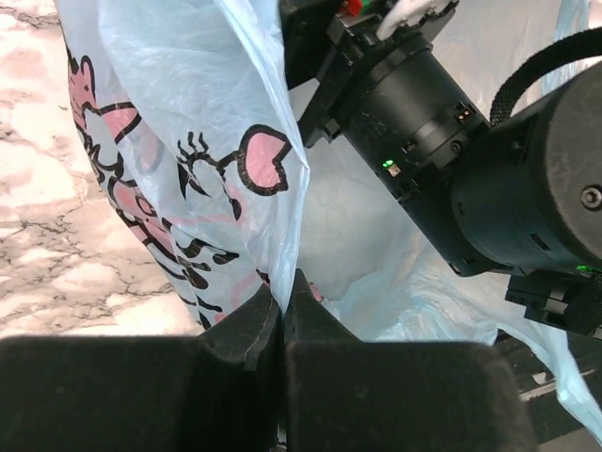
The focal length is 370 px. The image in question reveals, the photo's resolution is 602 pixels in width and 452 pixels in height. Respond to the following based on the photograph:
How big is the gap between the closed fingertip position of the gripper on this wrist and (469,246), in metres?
0.083

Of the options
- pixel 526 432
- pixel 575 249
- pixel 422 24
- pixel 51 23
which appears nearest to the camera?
pixel 526 432

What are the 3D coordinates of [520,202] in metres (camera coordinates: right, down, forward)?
(0.059, -0.007, 0.100)

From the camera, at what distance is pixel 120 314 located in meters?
0.287

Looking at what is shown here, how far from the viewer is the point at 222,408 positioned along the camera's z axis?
4.7 cm

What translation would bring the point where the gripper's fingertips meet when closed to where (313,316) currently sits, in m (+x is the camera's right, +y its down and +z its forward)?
(0.009, 0.003, -0.056)

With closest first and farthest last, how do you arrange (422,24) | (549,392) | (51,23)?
(422,24) → (51,23) → (549,392)

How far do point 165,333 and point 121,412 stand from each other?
0.291 metres

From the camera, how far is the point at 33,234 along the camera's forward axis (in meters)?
0.270

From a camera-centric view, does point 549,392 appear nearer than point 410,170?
No

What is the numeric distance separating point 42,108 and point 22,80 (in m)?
0.023

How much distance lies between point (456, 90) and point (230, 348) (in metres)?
0.145

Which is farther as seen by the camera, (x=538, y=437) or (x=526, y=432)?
(x=538, y=437)

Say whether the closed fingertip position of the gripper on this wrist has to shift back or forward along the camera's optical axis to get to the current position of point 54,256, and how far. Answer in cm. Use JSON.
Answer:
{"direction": "forward", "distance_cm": 12.5}

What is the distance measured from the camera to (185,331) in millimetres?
299

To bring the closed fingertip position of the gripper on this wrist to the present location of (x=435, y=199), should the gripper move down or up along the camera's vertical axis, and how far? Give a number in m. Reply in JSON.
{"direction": "up", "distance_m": 0.033}

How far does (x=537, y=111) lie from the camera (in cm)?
9.4

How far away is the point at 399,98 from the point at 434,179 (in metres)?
0.038

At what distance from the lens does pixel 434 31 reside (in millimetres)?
172

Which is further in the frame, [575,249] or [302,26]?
[302,26]

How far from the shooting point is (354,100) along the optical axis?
164 millimetres

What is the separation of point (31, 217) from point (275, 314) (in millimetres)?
262

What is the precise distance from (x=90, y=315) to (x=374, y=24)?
0.279 metres

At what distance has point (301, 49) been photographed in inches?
5.58

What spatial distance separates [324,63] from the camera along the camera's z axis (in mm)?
166

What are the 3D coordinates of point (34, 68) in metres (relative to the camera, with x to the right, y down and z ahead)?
(-0.196, -0.118, 0.265)

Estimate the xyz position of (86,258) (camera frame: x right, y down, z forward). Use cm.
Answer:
(-16.6, 2.1, 27.9)
